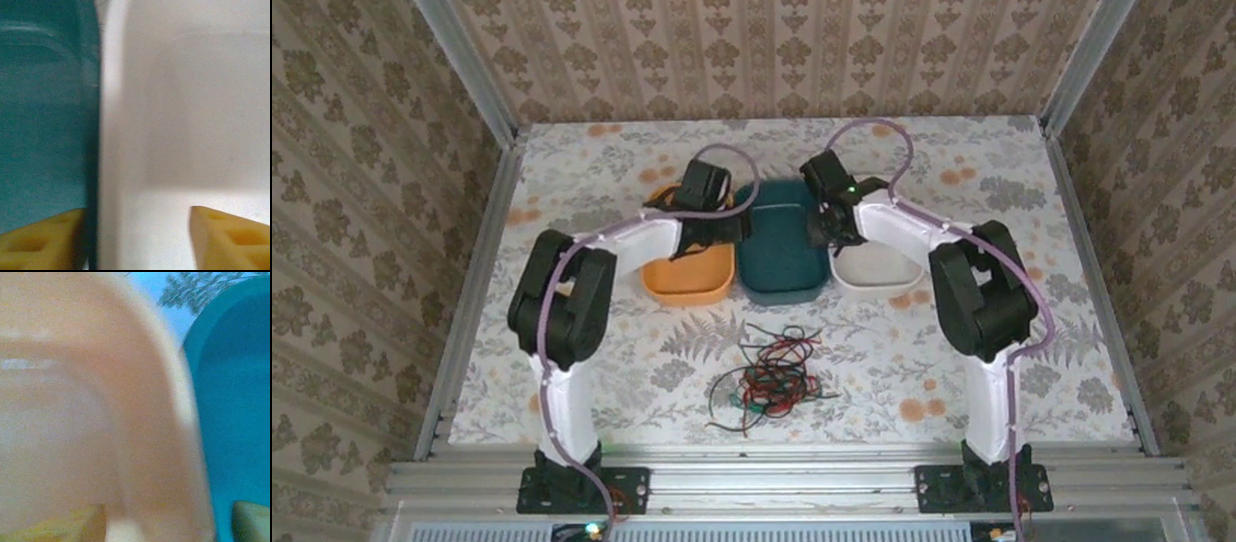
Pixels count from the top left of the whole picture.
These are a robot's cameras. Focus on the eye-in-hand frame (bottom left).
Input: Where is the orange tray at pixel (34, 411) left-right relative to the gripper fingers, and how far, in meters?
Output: Left: 0.064 meters.
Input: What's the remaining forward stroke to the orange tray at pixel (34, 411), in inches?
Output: Around 1.6 inches.
